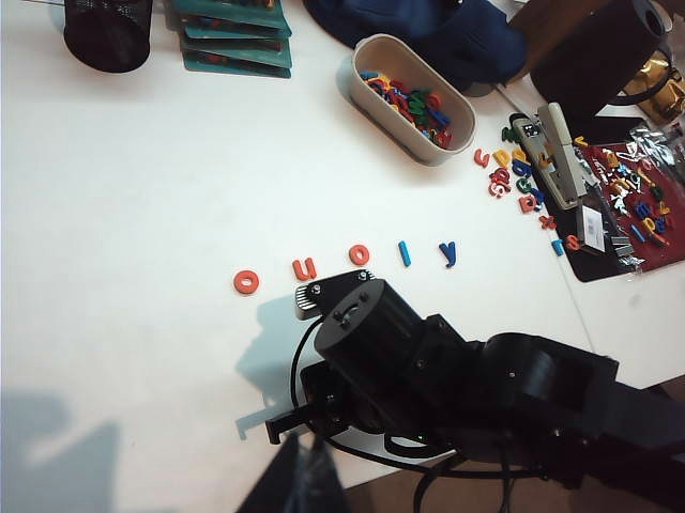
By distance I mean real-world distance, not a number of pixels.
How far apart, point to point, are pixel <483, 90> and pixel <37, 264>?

25.7 inches

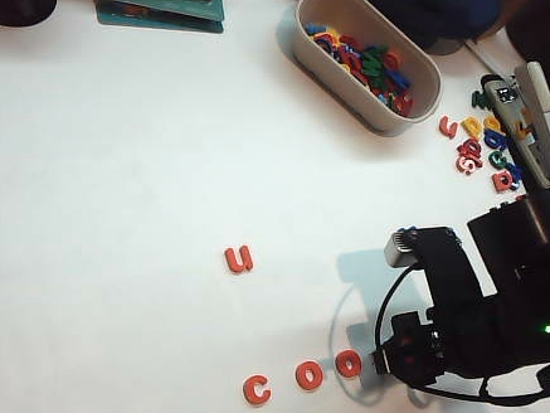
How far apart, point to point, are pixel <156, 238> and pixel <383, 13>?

15.5 inches

